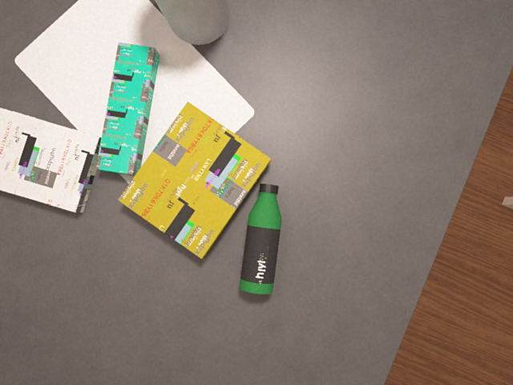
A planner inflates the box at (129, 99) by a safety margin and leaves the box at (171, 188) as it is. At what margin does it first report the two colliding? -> Approximately 0.005 m
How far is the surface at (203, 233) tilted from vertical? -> Approximately 90 degrees
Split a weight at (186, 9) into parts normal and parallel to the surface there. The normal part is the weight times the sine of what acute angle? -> Approximately 2 degrees
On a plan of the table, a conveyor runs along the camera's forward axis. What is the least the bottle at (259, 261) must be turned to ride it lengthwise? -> Approximately 4 degrees
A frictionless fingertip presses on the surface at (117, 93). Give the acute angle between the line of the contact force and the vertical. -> Approximately 0 degrees
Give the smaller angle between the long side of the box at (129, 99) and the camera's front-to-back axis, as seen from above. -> Approximately 6 degrees
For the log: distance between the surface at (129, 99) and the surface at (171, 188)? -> Approximately 0.156 m
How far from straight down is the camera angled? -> Approximately 3 degrees
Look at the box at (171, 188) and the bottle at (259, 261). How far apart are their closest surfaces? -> Approximately 0.007 m
